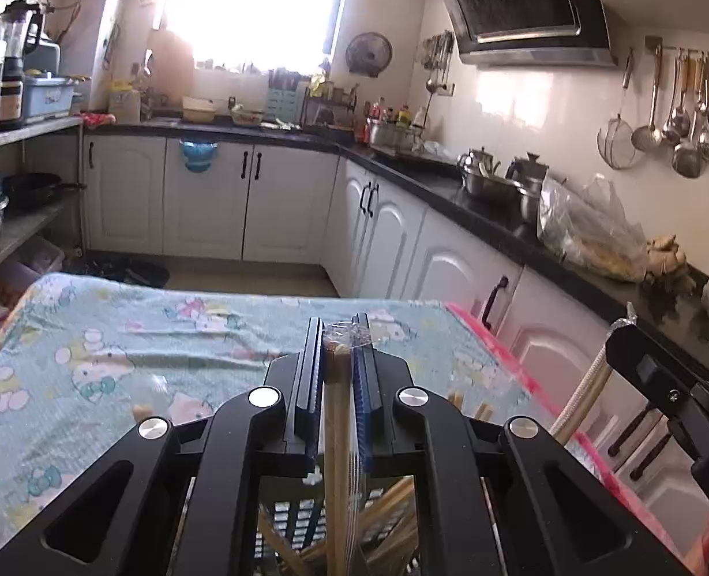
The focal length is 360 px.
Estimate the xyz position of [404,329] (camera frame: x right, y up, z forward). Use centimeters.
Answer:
(8.5, -7.0, 59.8)

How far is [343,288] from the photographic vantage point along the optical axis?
63.08 inches

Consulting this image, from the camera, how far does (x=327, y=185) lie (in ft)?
5.493

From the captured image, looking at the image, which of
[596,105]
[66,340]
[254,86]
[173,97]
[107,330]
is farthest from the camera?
[254,86]

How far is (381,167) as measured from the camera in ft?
3.836

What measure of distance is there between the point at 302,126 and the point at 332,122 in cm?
18.3

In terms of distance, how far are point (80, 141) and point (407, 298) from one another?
1512 mm

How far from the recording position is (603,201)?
54.2cm

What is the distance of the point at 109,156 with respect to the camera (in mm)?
1250

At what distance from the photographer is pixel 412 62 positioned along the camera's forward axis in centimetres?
195.3

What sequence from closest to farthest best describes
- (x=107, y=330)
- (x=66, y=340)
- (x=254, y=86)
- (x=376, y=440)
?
(x=376, y=440)
(x=66, y=340)
(x=107, y=330)
(x=254, y=86)

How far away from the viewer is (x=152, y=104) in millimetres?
1566

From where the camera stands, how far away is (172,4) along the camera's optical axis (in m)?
1.418

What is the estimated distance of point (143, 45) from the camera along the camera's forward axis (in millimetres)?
1422

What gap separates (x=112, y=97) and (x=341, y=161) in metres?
1.365

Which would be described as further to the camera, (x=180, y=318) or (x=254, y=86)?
(x=254, y=86)

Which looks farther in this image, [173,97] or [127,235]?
[173,97]

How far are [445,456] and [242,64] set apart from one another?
2.252m

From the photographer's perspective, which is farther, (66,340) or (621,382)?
(621,382)

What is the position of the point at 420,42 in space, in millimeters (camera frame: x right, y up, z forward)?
(456, 1549, 1861)

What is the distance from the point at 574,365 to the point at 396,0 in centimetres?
233.2

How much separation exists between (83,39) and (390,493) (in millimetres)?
2119

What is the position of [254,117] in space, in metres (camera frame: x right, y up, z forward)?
(-0.532, 0.909, 1.703)
